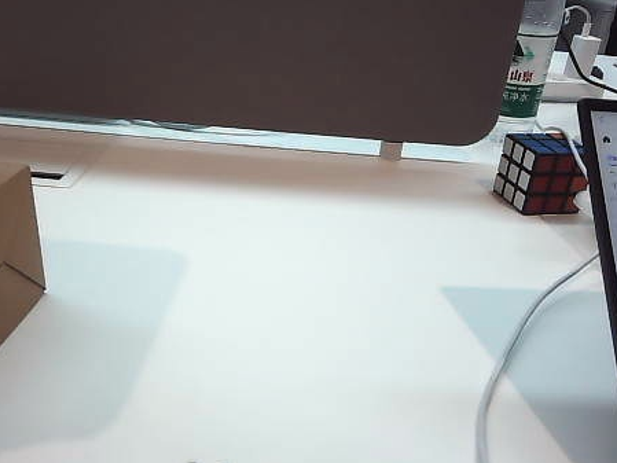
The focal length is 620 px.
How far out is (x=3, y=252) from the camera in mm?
342

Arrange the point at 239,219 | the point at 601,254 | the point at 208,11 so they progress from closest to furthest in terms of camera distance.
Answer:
1. the point at 601,254
2. the point at 239,219
3. the point at 208,11

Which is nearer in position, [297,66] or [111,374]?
[111,374]

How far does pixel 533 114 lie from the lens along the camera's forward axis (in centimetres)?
79.4

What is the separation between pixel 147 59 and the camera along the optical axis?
64.7 centimetres

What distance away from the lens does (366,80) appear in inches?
26.16

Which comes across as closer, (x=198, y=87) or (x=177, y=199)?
(x=177, y=199)

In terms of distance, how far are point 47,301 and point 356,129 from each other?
0.399 m

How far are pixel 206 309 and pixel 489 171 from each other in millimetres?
409

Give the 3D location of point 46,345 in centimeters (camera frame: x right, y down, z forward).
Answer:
(-15.6, 6.8, 36.1)

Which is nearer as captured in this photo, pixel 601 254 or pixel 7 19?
pixel 601 254

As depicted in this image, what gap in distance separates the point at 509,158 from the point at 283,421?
39.7 centimetres

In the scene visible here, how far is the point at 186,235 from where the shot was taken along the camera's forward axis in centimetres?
50.0

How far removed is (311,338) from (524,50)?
0.515 metres

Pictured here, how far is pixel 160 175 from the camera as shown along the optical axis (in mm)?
604

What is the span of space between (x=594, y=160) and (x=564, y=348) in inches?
5.43

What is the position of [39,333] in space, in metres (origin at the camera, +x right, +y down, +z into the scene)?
(-0.164, 0.062, 0.370)

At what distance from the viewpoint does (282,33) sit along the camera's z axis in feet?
2.094

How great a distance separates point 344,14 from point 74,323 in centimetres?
41.1

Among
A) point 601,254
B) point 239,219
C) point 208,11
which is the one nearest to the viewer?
point 601,254

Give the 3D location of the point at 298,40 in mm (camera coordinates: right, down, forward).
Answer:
(-10, -194, 642)

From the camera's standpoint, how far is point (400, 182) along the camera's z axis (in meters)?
0.649

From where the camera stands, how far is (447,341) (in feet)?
1.349
